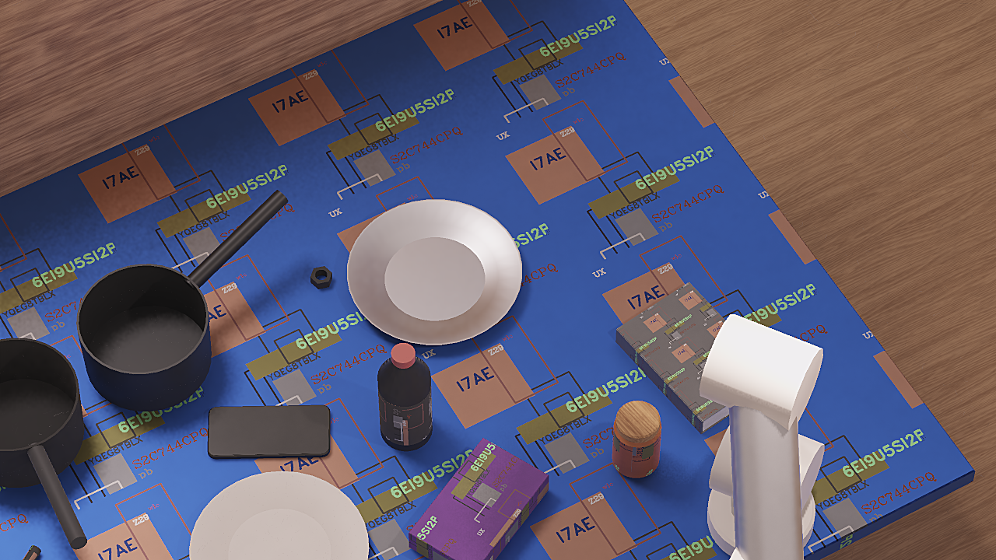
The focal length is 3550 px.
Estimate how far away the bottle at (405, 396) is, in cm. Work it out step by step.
Physical size ≈ 6.7 cm
Endpoints: (378, 398), (431, 396)
Size in the image = √((431 − 378)² + (398 − 396)²) = 53 px
Depth = focal length × physical size ÷ size in the image = 3550 × 6.7 ÷ 53 = 448.8 cm
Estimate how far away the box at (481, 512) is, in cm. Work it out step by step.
Physical size ≈ 10.8 cm
Endpoints: (445, 485), (512, 536)
Size in the image = √((512 − 445)² + (536 − 485)²) = 84 px
Depth = focal length × physical size ÷ size in the image = 3550 × 10.8 ÷ 84 = 456.4 cm
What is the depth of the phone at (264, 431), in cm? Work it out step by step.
Physical size ≈ 15.7 cm
Endpoints: (207, 433), (330, 430)
Size in the image = √((330 − 207)² + (433 − 430)²) = 123 px
Depth = focal length × physical size ÷ size in the image = 3550 × 15.7 ÷ 123 = 453.1 cm
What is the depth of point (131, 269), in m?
4.620
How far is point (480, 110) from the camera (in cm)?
487.3
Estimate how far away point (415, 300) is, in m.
4.695
